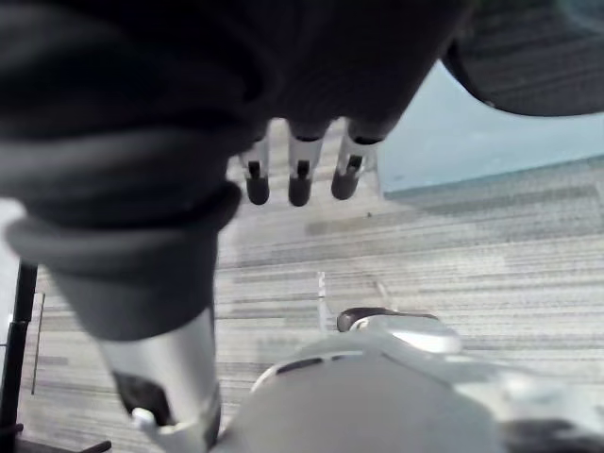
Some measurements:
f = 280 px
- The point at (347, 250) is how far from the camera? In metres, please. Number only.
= 0.572
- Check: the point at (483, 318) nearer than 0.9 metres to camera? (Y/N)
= Y
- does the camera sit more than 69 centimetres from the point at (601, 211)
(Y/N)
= N
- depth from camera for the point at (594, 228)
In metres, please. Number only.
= 0.442
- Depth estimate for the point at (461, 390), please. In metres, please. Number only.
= 0.116
